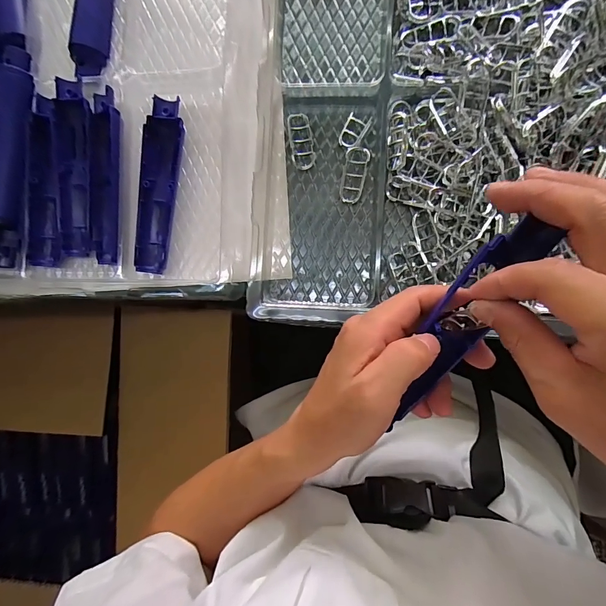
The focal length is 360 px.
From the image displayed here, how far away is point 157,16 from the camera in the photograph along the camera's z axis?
1.205 feet

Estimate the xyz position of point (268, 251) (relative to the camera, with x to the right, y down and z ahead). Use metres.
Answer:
(-0.033, -0.050, 0.346)

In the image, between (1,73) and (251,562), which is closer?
(251,562)

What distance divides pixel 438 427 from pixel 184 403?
53.0 cm

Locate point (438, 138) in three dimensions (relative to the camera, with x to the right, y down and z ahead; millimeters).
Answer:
(118, -143, 311)

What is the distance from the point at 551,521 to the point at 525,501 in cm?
3.2

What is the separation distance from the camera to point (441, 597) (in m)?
0.229

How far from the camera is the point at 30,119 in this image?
1.175 ft

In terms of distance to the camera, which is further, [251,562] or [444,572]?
[251,562]

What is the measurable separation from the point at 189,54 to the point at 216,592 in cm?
47.5

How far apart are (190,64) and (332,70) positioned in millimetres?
143

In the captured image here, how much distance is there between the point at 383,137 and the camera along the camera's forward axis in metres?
0.320

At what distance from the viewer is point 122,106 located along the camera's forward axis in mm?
368

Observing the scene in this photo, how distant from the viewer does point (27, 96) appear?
360 millimetres

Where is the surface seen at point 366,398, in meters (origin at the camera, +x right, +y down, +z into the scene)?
(0.035, 0.054, 0.201)

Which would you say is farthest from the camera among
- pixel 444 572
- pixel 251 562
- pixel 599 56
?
pixel 599 56

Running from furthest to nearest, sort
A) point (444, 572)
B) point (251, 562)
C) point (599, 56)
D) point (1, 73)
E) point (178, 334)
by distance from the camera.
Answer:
point (178, 334) → point (1, 73) → point (599, 56) → point (251, 562) → point (444, 572)

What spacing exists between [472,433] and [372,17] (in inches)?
16.09

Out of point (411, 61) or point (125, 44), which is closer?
point (411, 61)

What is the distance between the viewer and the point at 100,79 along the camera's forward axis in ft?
1.208

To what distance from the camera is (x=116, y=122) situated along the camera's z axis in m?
0.353

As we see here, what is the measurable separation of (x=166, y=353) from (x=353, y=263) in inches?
19.46

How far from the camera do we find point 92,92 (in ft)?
1.192
